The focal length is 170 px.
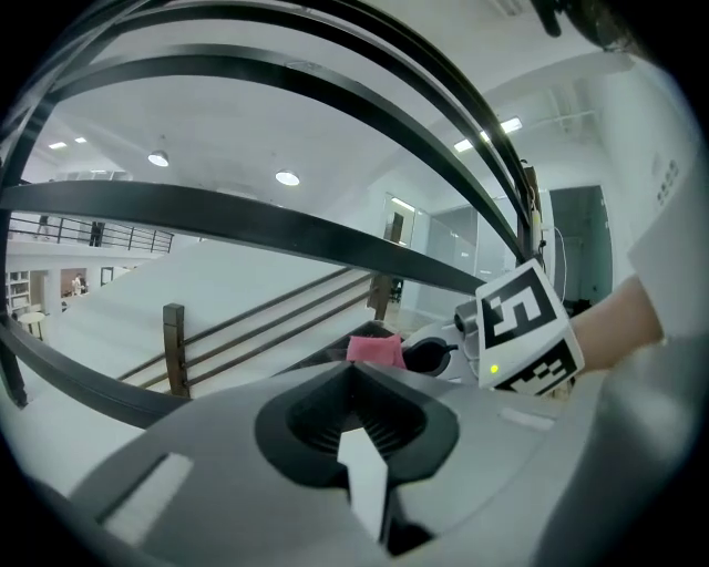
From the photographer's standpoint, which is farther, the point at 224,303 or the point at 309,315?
the point at 309,315

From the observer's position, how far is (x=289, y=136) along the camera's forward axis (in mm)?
2877

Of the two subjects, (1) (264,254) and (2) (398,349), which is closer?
(2) (398,349)

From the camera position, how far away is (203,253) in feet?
3.509

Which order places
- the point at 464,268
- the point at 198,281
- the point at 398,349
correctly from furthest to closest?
the point at 464,268
the point at 198,281
the point at 398,349

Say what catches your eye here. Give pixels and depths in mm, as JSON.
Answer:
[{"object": "cloth", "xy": [376, 351], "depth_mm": 176}]

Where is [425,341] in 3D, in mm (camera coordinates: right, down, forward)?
(82, 64, 172)

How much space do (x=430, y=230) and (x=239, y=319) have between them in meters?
3.788

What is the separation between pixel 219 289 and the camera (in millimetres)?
1146

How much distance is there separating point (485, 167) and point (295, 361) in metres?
4.184

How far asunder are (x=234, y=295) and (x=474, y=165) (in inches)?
165.75

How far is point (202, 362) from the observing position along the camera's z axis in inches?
43.17

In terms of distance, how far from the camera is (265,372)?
1335 millimetres

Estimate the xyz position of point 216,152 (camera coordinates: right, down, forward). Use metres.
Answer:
(-3.614, -3.551, 3.059)

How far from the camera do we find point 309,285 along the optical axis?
145.1 cm

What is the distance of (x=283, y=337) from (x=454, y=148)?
406.2 centimetres

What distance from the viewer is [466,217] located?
2.720 meters

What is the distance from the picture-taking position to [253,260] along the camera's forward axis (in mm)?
1239
